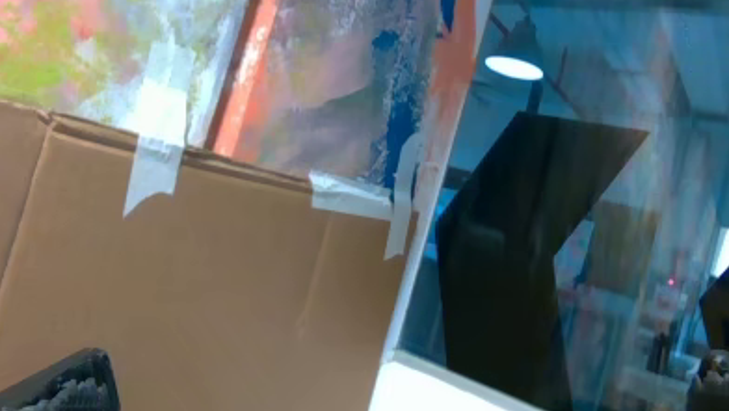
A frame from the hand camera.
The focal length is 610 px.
does the point at (480, 155) sit closer to the lens than the point at (6, 322) does
Options: Yes | No
Answer: No
From where this photo was taken, how far away is the point at (352, 309)?
Options: 1.890 meters | 0.410 meters | 0.881 meters
Answer: 0.881 meters
Verify: the point at (39, 196) has smaller depth from the camera than the point at (250, 350).
Options: Yes | No
Answer: Yes
Answer this for the image: the point at (242, 369) closer to the camera than the point at (426, 387)?
Options: Yes | No
Answer: Yes
